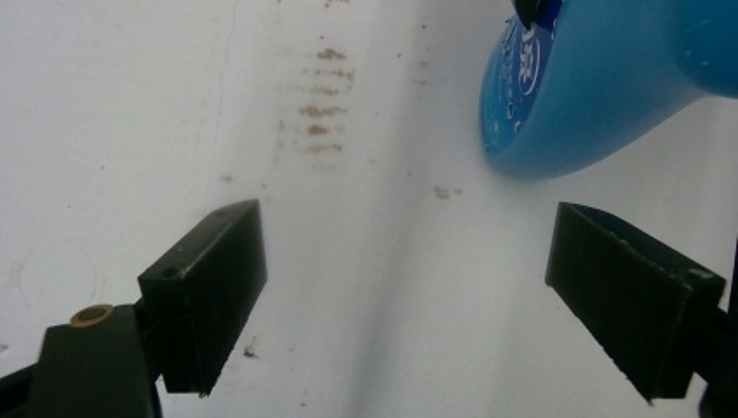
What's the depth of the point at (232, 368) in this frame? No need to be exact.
220 millimeters or so.
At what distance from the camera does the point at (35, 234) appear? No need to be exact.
231 millimeters or so.
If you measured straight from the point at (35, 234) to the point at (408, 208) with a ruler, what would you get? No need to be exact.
I get 228 millimeters.
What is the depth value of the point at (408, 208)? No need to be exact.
The point at (408, 208) sits about 216 millimeters away.
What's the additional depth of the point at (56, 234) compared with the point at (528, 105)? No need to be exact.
Looks like 89 millimeters.
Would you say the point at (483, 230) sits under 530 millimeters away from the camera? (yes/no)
yes
